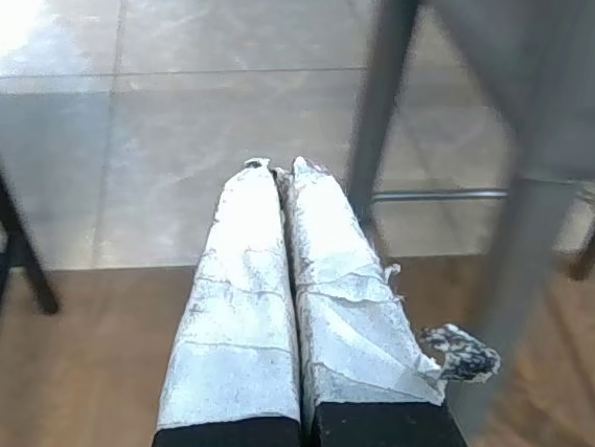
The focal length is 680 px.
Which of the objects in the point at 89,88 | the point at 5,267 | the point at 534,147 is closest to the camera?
the point at 534,147

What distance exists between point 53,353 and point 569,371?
0.731 meters

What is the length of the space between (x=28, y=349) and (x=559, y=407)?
29.11 inches

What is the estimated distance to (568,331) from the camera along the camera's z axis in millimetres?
1052

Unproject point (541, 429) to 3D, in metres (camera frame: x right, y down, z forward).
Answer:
(0.315, 0.270, 0.924)

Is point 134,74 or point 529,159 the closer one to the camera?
point 529,159

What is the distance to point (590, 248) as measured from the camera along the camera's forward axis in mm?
1103

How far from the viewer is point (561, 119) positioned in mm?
412

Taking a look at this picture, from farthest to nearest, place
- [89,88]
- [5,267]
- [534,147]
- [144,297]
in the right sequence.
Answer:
[89,88], [144,297], [5,267], [534,147]

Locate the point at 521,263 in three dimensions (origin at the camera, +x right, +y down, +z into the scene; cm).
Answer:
(15.2, 2.7, 48.5)

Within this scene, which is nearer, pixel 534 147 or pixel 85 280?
pixel 534 147

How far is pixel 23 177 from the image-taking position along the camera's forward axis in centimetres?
120.7

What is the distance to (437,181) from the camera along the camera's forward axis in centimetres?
129.0

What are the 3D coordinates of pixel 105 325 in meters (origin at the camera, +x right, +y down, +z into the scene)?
(-0.287, 0.151, 0.982)

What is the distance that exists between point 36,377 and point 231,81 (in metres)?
0.829

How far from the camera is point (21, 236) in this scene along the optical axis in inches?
33.36

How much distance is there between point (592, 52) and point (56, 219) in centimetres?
95.1

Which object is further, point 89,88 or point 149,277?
point 89,88

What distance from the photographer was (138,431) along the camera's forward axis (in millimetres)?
865

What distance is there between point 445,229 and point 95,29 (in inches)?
39.34

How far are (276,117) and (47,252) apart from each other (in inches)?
22.21

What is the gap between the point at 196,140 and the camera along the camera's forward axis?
4.361ft

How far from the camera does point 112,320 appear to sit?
98.6cm
